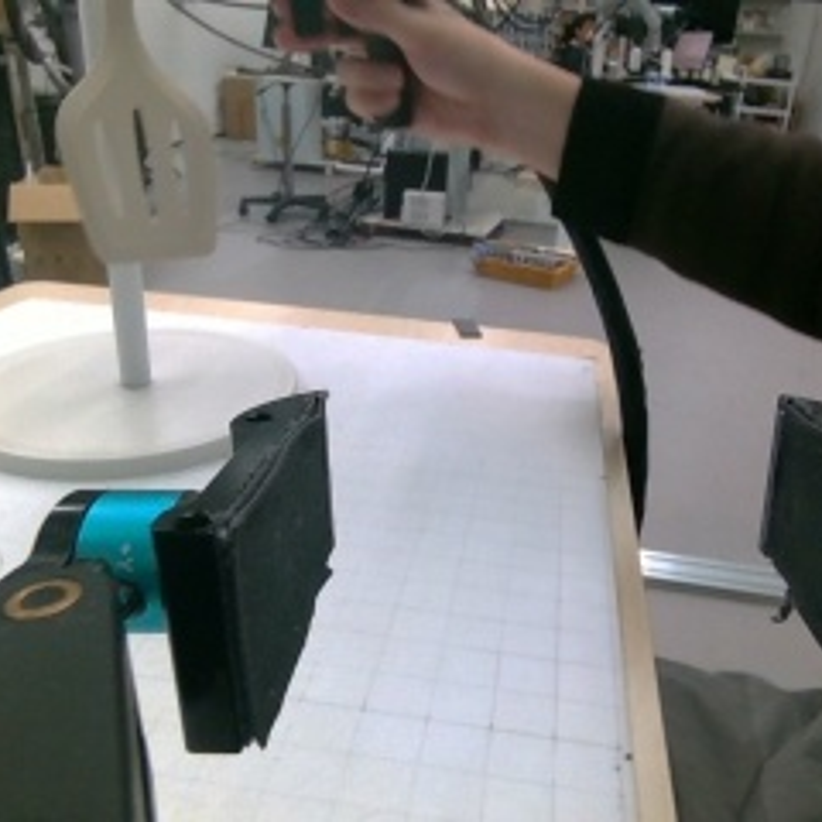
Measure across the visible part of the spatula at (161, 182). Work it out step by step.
True size ~ 7.6 cm
Endpoints: (81, 204), (214, 169)
Size in pixels = sqrt((214 - 81)**2 + (204 - 169)**2) = 138 px
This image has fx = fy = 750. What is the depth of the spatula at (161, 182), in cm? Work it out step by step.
Distance from the camera = focal length * true size / size in pixels = 750 * 7.6 / 138 = 41.3 cm
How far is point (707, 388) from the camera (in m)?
2.456
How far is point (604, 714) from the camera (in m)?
0.285
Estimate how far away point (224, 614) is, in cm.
7.0
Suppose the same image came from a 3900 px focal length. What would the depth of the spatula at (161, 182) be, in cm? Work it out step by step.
Distance from the camera = focal length * true size / size in pixels = 3900 * 7.6 / 138 = 214.8 cm
